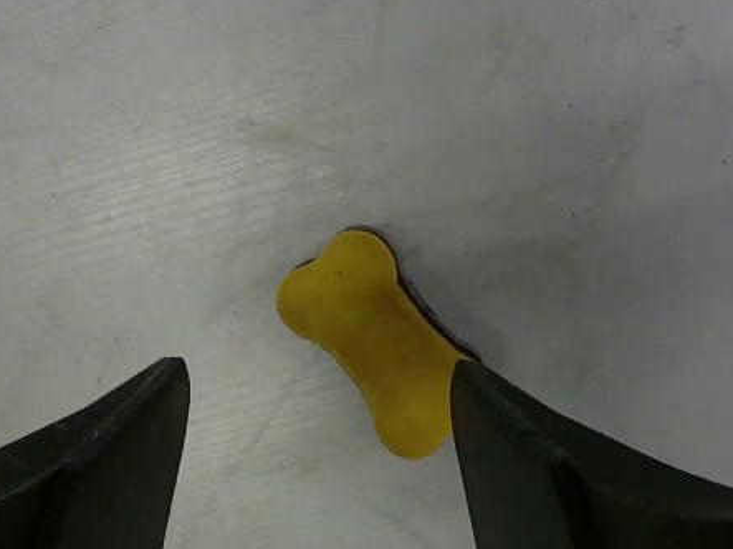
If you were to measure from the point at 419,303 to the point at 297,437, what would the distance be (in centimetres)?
6.3

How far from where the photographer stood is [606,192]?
0.674 feet

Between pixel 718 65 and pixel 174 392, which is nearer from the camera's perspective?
pixel 174 392

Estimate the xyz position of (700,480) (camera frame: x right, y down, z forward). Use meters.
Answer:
(0.041, 0.025, 0.082)

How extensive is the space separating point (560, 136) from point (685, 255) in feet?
0.176

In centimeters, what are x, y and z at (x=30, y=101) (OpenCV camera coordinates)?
(-11.2, -5.8, 20.8)

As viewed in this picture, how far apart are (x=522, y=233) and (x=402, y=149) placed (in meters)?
0.046

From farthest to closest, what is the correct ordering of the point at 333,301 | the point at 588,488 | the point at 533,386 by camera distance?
the point at 533,386 → the point at 333,301 → the point at 588,488

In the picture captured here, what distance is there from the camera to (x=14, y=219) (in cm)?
21.4

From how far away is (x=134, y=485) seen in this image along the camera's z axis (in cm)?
10.7

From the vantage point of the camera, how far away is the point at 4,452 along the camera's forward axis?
0.285 ft

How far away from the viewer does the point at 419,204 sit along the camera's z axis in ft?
0.683

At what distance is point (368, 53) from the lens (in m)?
0.202

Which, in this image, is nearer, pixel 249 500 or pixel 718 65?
pixel 718 65

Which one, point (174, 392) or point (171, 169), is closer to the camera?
point (174, 392)

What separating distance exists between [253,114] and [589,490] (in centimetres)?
16.3

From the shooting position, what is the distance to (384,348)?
196mm

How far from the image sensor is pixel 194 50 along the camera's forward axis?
0.204 meters

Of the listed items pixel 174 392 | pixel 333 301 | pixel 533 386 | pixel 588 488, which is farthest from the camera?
pixel 533 386

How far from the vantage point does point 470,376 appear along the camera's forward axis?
13.1 centimetres

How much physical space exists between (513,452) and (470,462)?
0.101 ft

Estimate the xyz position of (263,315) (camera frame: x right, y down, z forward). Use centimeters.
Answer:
(-3.4, 1.4, 21.6)

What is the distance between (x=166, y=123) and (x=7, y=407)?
11.8cm
